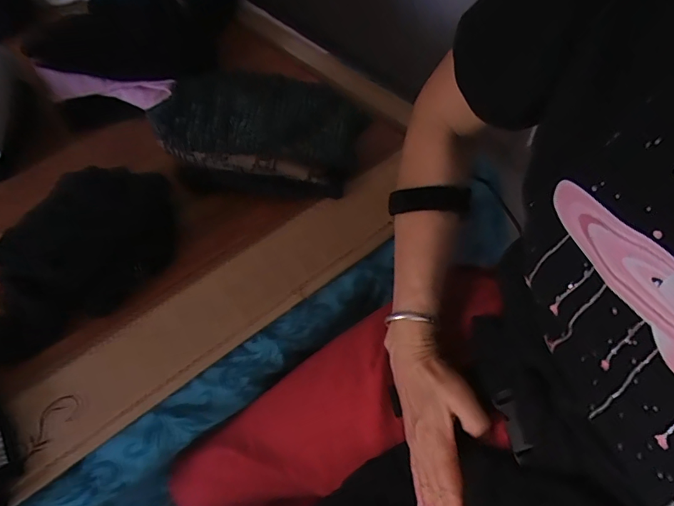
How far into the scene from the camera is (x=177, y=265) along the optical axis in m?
0.618

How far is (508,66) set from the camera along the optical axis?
0.305 meters

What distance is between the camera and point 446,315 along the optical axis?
44.8 cm

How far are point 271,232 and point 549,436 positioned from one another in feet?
1.406

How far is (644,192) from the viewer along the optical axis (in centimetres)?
20.1

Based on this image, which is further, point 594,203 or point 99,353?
point 99,353

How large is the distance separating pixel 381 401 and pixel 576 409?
0.703ft

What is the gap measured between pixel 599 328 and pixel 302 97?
49.6cm

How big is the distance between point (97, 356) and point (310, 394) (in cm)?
25.9

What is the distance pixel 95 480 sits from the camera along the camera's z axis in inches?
18.71

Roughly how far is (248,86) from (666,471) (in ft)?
1.909

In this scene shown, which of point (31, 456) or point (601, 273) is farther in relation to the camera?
point (31, 456)

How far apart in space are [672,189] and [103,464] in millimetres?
545

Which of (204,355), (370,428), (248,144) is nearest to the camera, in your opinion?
(370,428)

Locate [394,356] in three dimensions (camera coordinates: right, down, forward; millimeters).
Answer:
(52, 94, 413)

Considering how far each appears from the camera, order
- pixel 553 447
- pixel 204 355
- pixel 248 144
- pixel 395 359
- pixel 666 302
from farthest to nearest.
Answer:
pixel 248 144 > pixel 204 355 > pixel 395 359 > pixel 553 447 > pixel 666 302

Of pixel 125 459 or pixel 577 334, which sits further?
pixel 125 459

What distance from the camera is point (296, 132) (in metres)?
0.621

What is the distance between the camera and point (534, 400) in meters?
0.320

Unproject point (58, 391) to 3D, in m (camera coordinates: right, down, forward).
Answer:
(-0.318, 0.158, 0.517)

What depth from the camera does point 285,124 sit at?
61.7 centimetres

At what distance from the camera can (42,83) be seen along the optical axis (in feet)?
2.687

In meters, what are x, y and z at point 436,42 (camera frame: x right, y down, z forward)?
(0.336, -0.712, 1.529)
